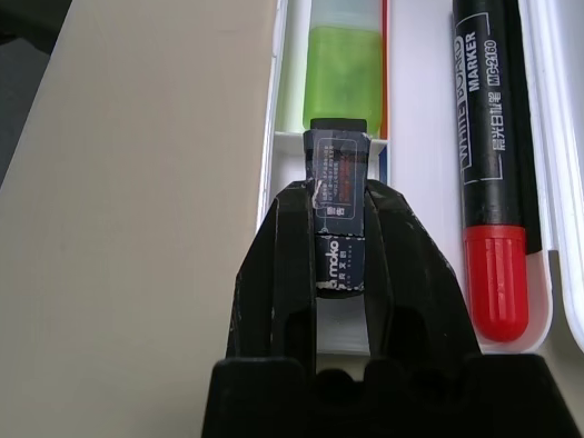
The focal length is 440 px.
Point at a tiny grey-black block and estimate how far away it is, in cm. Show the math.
Location: (337, 227)
Opposite edges: (337, 119), (337, 294)
Size in pixels = 294 - 119 = 175 px
True size ~ 4.2 cm
Depth = focal length * true size / size in pixels = 440 * 4.2 / 175 = 10.6 cm
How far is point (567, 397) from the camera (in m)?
0.13
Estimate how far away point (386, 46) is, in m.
0.15
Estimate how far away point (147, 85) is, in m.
0.15
